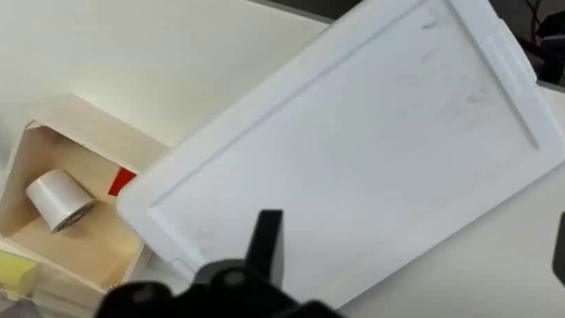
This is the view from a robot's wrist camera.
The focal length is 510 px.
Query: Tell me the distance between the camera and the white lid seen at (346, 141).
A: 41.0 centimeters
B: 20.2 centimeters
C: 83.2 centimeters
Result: A
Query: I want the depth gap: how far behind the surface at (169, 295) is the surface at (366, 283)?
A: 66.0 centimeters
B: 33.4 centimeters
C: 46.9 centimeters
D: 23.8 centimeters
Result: B
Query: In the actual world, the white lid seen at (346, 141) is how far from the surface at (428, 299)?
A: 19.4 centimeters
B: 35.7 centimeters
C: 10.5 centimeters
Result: A
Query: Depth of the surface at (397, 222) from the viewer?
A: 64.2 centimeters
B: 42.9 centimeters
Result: B
